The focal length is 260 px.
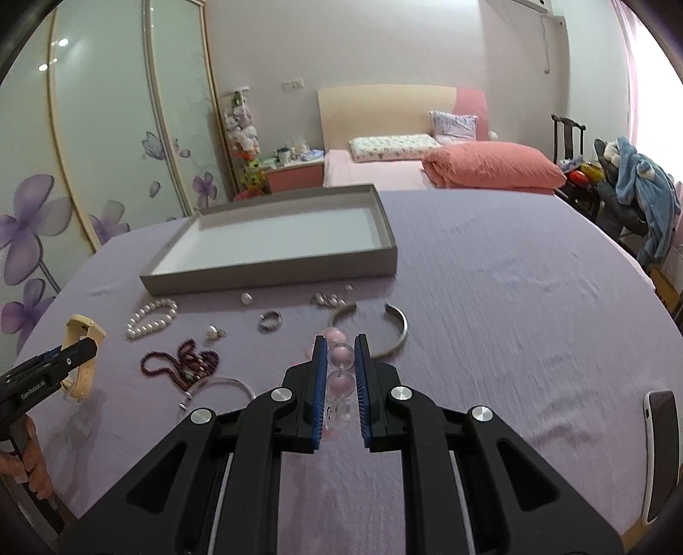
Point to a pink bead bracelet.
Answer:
[340, 357]

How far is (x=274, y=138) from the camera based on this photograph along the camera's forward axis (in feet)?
6.683

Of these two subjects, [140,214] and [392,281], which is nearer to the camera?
[392,281]

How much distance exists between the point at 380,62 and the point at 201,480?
245.6cm

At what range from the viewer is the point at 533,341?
0.184 metres

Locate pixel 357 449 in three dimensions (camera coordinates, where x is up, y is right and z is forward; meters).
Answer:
(-0.111, 0.010, 0.143)

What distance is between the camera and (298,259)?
262mm

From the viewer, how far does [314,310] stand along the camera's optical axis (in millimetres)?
252

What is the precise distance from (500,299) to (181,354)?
1.052 feet

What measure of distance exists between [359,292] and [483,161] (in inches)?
44.24

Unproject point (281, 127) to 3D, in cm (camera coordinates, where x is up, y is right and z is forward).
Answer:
(130.1, -51.8, 198.6)

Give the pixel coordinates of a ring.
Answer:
[270,320]

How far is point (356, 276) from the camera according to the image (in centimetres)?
27.9

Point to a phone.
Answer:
(660, 444)

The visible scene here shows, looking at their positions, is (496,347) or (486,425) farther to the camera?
(496,347)

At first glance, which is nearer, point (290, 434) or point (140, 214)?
point (290, 434)

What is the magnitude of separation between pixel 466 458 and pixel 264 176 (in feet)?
7.458

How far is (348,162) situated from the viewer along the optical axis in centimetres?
173.9

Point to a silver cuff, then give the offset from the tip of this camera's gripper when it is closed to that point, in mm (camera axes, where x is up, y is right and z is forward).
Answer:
[397, 337], offset (-15, 46, 86)

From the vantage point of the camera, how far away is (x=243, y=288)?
29.0 cm

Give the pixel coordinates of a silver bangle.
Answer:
(222,384)

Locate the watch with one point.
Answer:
[79, 333]

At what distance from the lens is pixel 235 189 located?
7.396 ft
